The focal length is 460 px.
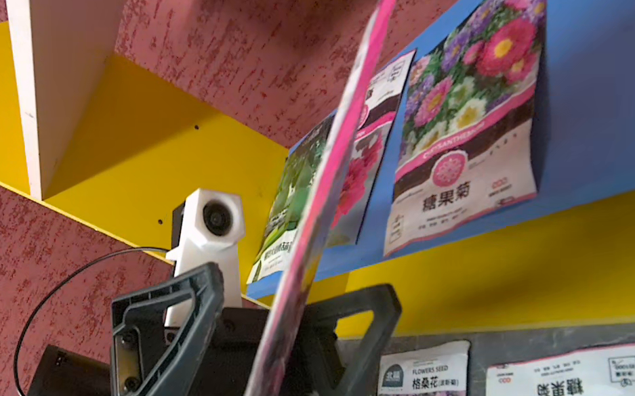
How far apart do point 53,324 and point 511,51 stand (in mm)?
769

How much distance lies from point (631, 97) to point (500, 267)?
22.1cm

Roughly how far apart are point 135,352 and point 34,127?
0.198 metres

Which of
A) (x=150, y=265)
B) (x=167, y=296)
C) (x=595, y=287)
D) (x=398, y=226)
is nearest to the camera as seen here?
(x=167, y=296)

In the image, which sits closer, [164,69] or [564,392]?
[564,392]

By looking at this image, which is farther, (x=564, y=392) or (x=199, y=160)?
(x=199, y=160)

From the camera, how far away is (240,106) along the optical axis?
789 mm

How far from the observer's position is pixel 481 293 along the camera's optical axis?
437 millimetres

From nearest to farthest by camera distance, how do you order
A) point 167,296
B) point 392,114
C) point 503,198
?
point 167,296 → point 503,198 → point 392,114

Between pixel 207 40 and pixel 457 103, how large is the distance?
1.504 feet

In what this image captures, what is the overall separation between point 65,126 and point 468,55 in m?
0.346

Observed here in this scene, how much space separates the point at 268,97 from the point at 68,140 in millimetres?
366

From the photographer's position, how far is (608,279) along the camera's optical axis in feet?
1.171

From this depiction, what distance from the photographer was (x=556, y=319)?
372mm

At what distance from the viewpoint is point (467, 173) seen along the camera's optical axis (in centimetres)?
29.9

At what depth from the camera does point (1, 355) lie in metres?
0.662

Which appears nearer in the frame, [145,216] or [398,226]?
[398,226]

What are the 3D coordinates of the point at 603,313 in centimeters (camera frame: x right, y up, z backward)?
(18.3, -7.5, -34.8)

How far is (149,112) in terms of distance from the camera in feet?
1.778

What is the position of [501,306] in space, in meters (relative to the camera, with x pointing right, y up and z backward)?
(0.146, -0.087, -0.415)

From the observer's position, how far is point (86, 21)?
339mm

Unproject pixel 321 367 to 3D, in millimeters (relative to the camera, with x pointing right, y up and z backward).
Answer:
(1, -87, -249)

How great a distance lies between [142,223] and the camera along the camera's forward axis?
1.633 ft
